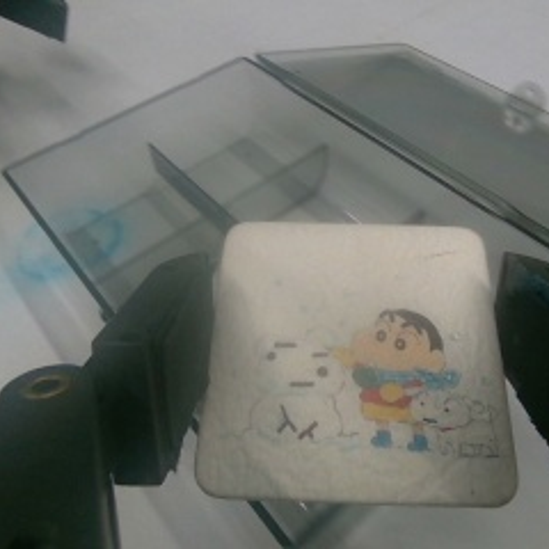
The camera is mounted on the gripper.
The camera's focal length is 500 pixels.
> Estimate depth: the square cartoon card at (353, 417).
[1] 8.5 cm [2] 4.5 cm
1
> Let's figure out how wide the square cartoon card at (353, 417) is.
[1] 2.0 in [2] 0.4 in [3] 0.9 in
1
